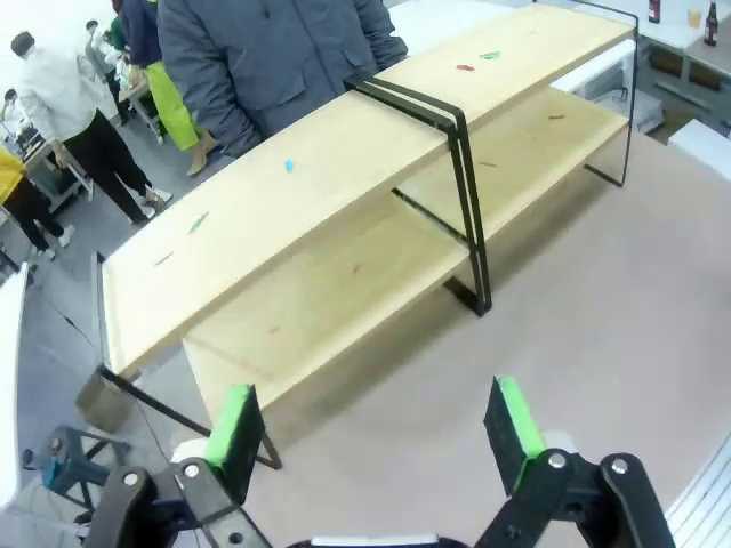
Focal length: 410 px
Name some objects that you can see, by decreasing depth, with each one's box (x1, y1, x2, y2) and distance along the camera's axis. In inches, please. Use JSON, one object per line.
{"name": "blue gray metal stool", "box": [23, 426, 131, 510], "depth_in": 49.3}
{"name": "blue clip", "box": [42, 457, 59, 490], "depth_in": 48.3}

